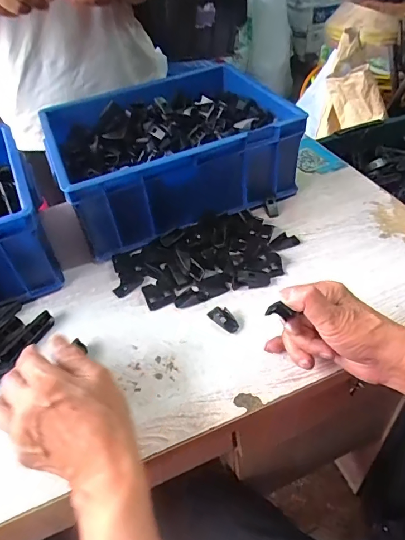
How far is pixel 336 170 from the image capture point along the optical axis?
66.0 centimetres

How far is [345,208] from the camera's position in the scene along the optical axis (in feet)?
1.95

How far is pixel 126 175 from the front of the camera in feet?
1.61

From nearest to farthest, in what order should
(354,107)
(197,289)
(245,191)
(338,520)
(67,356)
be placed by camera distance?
1. (67,356)
2. (197,289)
3. (245,191)
4. (338,520)
5. (354,107)

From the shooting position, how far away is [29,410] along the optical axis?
321mm

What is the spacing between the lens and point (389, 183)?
0.72 metres

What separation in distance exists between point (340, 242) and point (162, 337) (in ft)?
0.89

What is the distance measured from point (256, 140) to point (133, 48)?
40.3 cm

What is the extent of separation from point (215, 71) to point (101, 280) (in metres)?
0.44

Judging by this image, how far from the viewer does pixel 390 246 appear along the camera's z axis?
525mm

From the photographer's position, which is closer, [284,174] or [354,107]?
[284,174]

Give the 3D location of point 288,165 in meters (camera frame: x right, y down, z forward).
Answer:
(0.127, -0.154, 0.592)

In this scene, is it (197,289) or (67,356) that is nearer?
(67,356)

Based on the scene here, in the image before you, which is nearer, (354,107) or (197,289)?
(197,289)

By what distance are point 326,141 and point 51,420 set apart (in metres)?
0.78

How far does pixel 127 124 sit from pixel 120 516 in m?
0.56

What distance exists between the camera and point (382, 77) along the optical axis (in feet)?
6.22

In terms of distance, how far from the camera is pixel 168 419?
0.39m

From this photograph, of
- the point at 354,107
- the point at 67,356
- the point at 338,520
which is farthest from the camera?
the point at 354,107

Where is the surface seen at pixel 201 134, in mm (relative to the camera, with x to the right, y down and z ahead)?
(-2, -205, 606)

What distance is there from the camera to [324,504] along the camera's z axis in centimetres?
97.2

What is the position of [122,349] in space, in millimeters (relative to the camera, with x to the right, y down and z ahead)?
(-91, 91, 458)

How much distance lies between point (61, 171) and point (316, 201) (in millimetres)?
369
